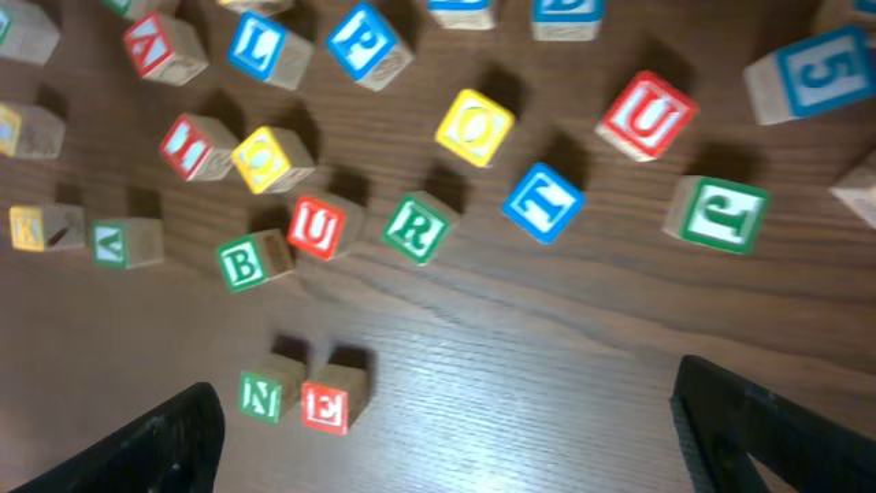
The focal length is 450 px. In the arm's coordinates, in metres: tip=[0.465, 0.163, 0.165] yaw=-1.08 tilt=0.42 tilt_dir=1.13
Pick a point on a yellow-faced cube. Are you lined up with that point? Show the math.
Yellow-faced cube: at (479, 122)
Where the gripper would land: (511, 277)
Error right in the image ~ -0.013 m
Error up in the image ~ 0.083 m
Image right, in the arm's axes = (cos(yaw), sin(yaw)) = (cos(-1.08), sin(-1.08)) = (0.471, -0.882)
Image up, in the arm's axes = (-sin(yaw), cos(yaw)) = (0.882, 0.471)
Move = error right * image right + error up * image up = -0.013 * (0.471, -0.882) + 0.083 * (0.882, 0.471) = (0.067, 0.051) m
Goal = tip + move = (0.465, 0.163) + (0.067, 0.051) = (0.532, 0.214) m
Distance to move = sqrt(0.067**2 + 0.051**2) = 0.084 m
Lined up (within 0.02 m)? 0.084 >= 0.02, so no
